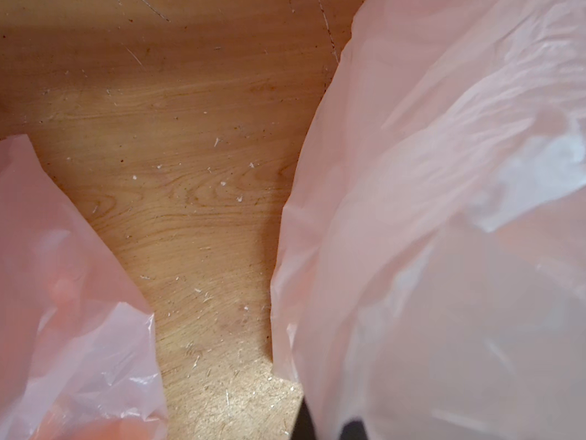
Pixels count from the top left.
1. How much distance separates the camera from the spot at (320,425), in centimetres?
I'd say 8.0 cm.
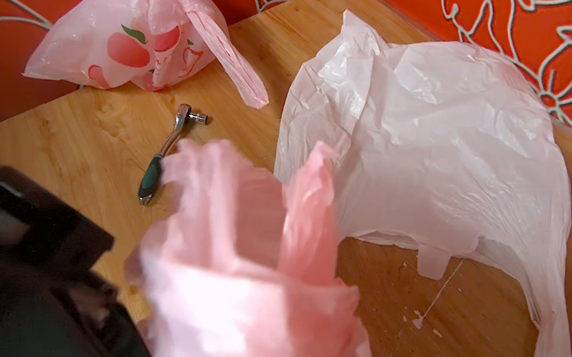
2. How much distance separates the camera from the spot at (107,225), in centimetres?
I'd say 45.7 cm.
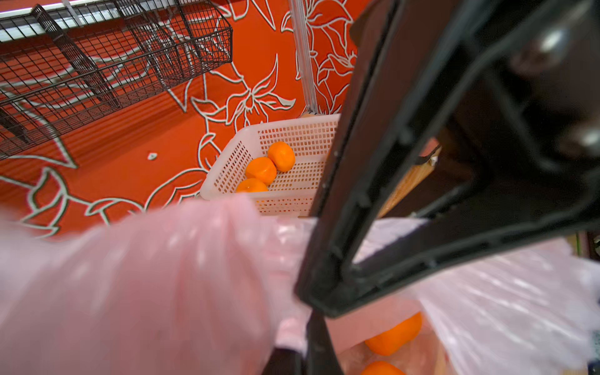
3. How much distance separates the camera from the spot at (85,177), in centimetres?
I'd say 39.8 cm.
